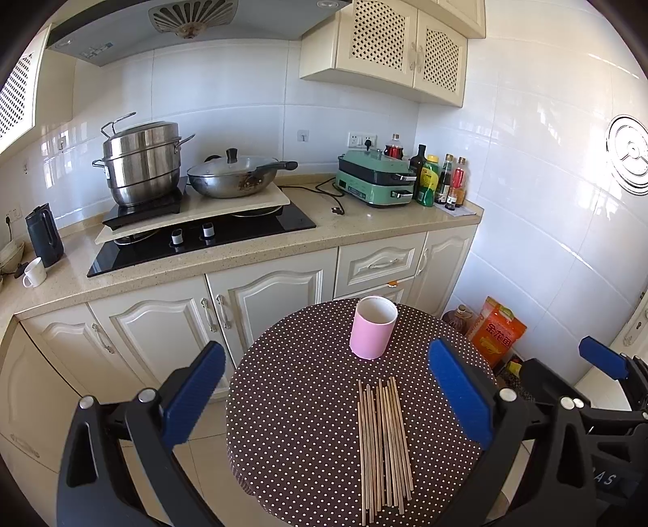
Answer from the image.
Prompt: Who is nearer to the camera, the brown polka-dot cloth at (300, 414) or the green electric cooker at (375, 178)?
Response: brown polka-dot cloth

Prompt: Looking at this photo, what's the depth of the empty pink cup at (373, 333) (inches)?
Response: 17.6

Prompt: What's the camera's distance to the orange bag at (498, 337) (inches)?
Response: 39.3

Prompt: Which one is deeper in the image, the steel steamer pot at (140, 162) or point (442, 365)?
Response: steel steamer pot at (140, 162)

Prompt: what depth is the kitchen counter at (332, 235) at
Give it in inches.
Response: 29.2

